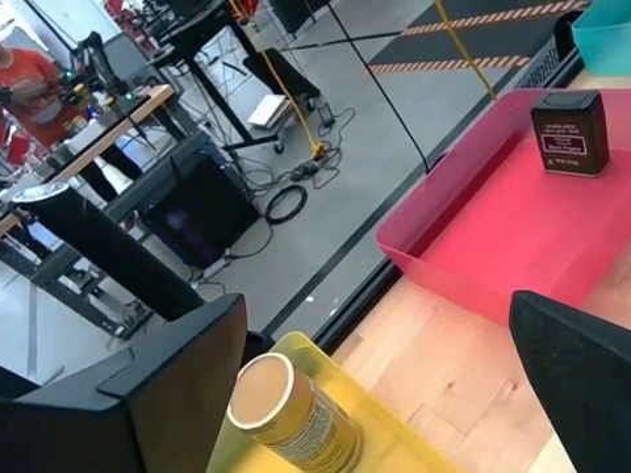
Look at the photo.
1. Need the farther of the surface at x=335, y=128 and the surface at x=446, y=213 from the camera.
surface at x=335, y=128
2. Need the farther of the surface at x=44, y=310 and the surface at x=284, y=430 from the camera.
surface at x=44, y=310
3. Need the farther of the surface at x=179, y=170 and the surface at x=158, y=124 from the camera.
surface at x=158, y=124
4. Depth reading at the surface at x=54, y=344 in m? Leave out the unit.
2.87
